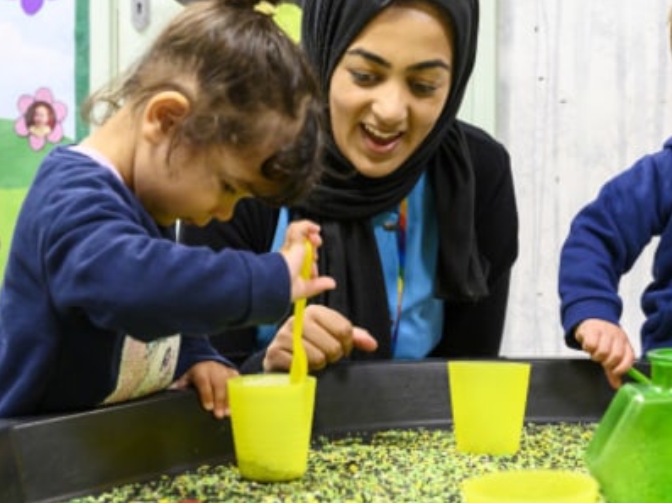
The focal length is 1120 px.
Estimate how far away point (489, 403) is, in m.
0.990
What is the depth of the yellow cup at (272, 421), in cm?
88.9
